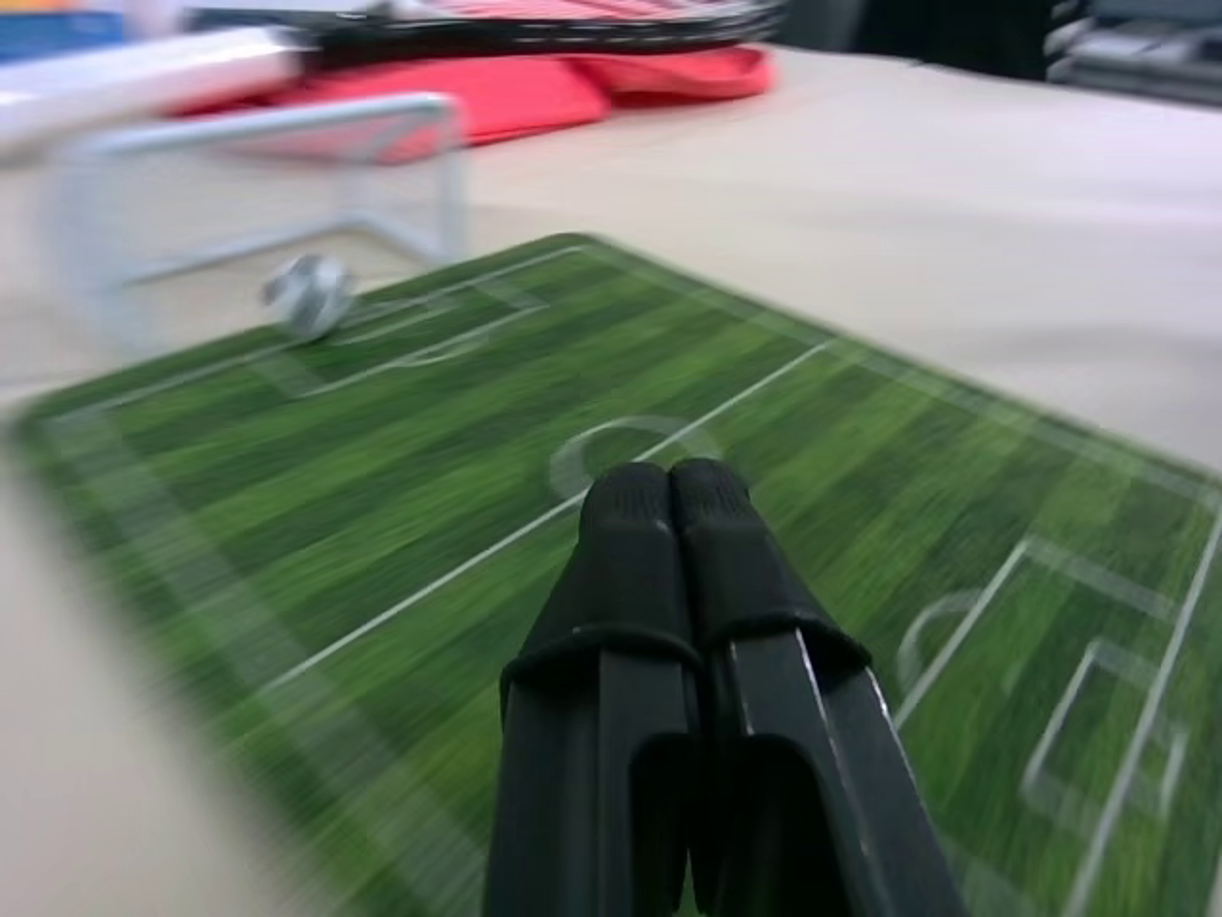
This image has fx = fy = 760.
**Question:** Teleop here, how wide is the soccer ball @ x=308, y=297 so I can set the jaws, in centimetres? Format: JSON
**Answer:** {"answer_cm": 2.4}

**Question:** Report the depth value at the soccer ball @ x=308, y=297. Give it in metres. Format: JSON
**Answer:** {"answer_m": 0.204}

